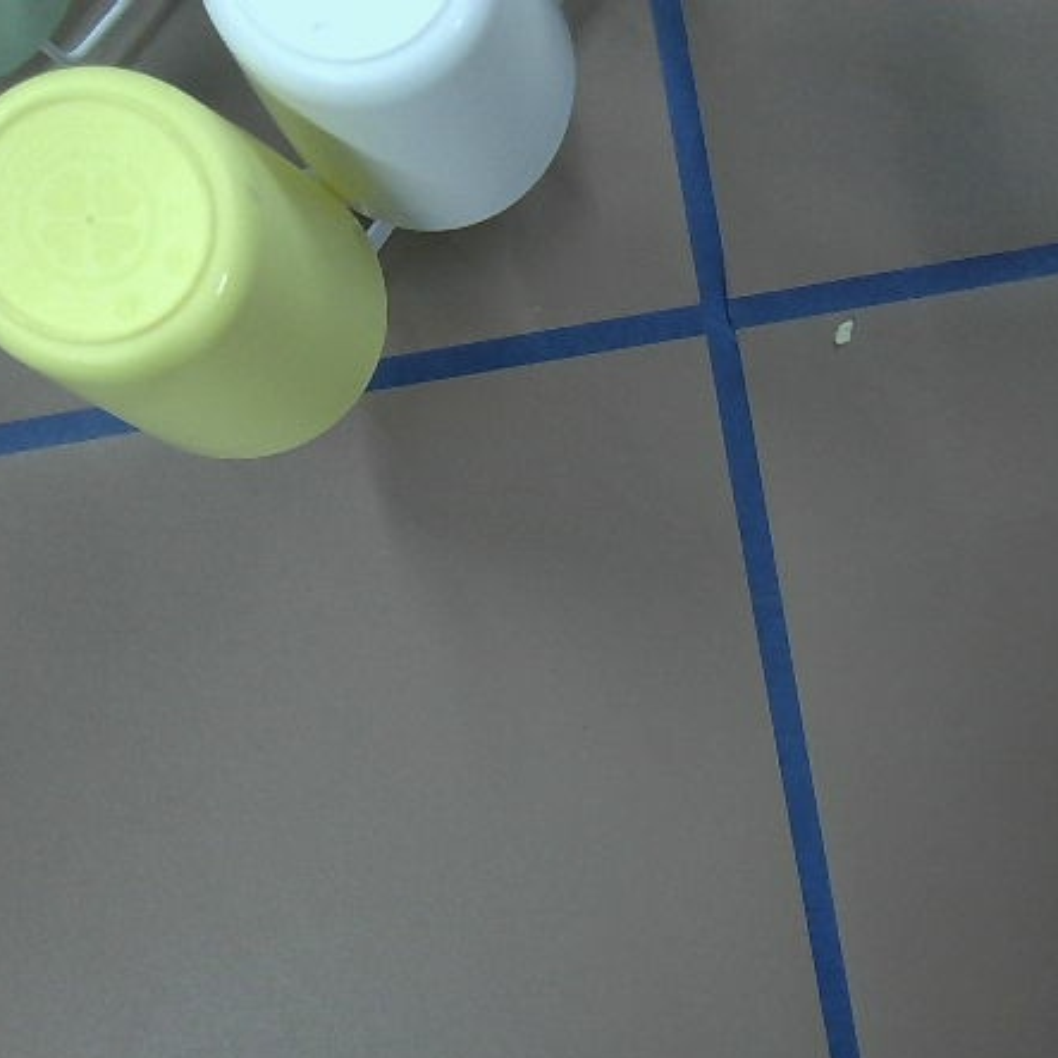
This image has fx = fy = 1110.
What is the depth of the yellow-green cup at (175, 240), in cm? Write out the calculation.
Physical span ≈ 5.8 cm
Edge pixels: (82, 397), (240, 133)
Span in the image = √((240 - 82)² + (397 - 133)²) = 308 px
Distance from the camera = focal length · physical span / span in the image = 1110 · 5.8 / 308 = 20.9 cm
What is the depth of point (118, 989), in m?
0.36
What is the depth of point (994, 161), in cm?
36.0
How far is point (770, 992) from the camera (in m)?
0.37
